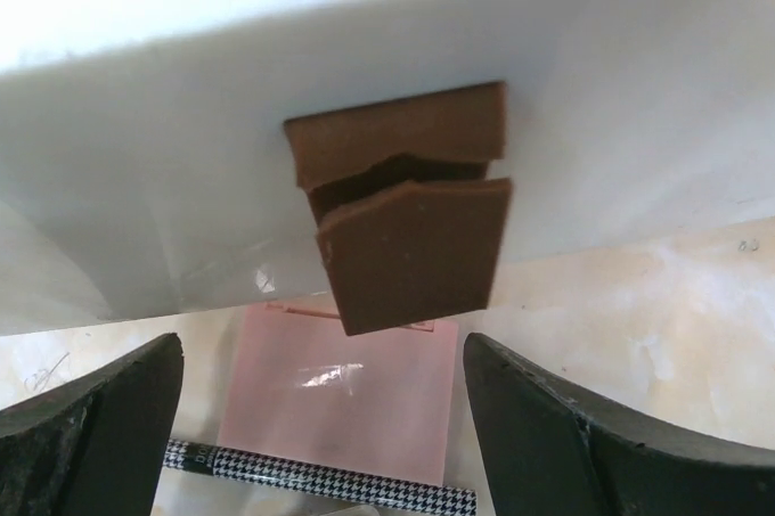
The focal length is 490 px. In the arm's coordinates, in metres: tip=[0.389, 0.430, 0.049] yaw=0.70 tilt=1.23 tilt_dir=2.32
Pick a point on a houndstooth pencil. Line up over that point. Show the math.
Houndstooth pencil: pixel (355, 486)
Going straight down, the gripper lands at: (334, 360)
Offset right in the image: about 0.007 m
Offset up in the image: about -0.041 m
Image right, in the arm's axes = (cos(yaw), sin(yaw)) = (cos(0.70), sin(0.70)) = (0.765, 0.644)
Image up, in the arm's axes = (-sin(yaw), cos(yaw)) = (-0.644, 0.765)
Move = offset right * image right + offset up * image up = 0.007 * (0.765, 0.644) + (-0.041) * (-0.644, 0.765) = (0.032, -0.027) m
Goal = tip + move = (0.389, 0.430) + (0.032, -0.027) = (0.421, 0.403) m
Distance to move = sqrt(0.032^2 + (-0.027)^2) = 0.042 m
Lined up to begin with (within 0.02 m)? 0.042 >= 0.02, so no
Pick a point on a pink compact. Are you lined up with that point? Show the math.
Pink compact: pixel (337, 395)
Going straight down, the gripper lands at: (334, 360)
Offset right in the image: about 0.000 m
Offset up in the image: about -0.012 m
Image right, in the arm's axes = (cos(yaw), sin(yaw)) = (cos(0.70), sin(0.70)) = (0.765, 0.644)
Image up, in the arm's axes = (-sin(yaw), cos(yaw)) = (-0.644, 0.765)
Move = offset right * image right + offset up * image up = 0.000 * (0.765, 0.644) + (-0.012) * (-0.644, 0.765) = (0.008, -0.009) m
Goal = tip + move = (0.389, 0.430) + (0.008, -0.009) = (0.397, 0.421) m
Distance to move = sqrt(0.008^2 + (-0.009)^2) = 0.012 m
Lined up (within 0.02 m)? 0.012 < 0.02, so yes
